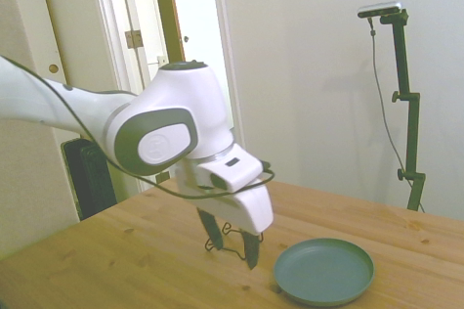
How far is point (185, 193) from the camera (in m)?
0.68
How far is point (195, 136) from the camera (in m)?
0.52
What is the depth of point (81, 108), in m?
0.54
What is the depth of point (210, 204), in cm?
62.7
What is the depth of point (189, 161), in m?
0.56
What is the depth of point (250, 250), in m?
0.62
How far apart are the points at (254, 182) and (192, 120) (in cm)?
13.0
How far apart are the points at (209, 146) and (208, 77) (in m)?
0.10
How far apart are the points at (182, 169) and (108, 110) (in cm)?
16.8
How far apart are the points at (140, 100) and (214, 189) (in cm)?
17.9
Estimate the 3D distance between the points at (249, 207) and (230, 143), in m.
0.10
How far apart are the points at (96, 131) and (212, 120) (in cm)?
16.9
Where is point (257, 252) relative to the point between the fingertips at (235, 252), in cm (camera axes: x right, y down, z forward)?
3.8, -1.3, -3.7
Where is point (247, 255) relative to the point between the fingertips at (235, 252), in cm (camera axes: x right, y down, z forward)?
2.2, -1.2, -4.8
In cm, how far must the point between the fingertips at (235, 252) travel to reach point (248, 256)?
5.6
